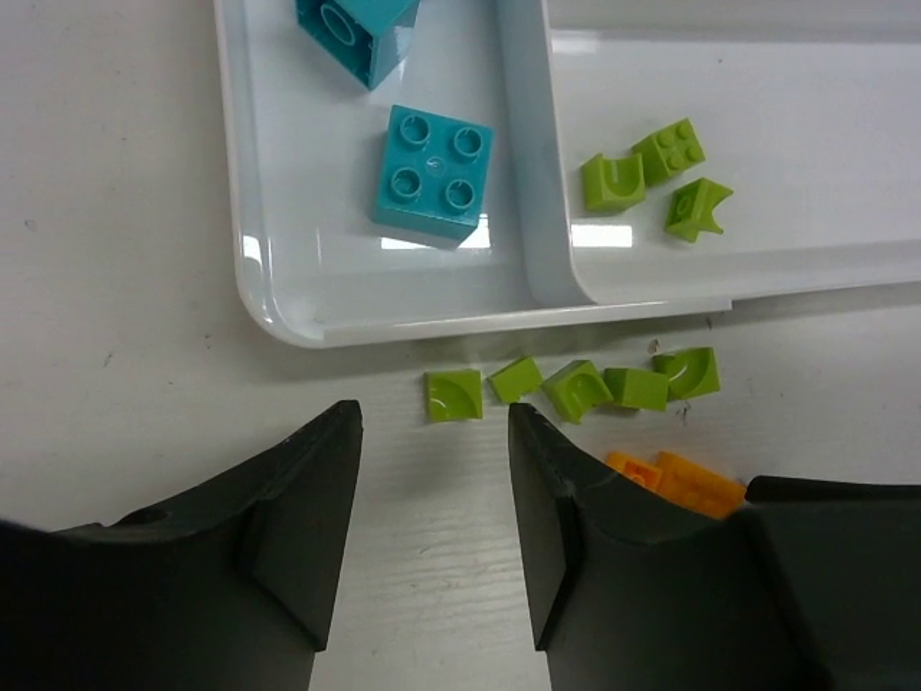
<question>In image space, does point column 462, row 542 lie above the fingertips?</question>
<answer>No.</answer>
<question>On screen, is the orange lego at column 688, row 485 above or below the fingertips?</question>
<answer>In the photo, the orange lego at column 688, row 485 is below the fingertips.</answer>
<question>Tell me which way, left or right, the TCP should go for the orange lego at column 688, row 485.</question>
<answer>Right, as far as I can tell.</answer>
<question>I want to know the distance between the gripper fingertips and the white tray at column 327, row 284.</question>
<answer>The white tray at column 327, row 284 is 61 millimeters away.</answer>
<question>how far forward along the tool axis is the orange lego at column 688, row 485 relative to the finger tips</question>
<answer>I'd say 6 millimeters.</answer>
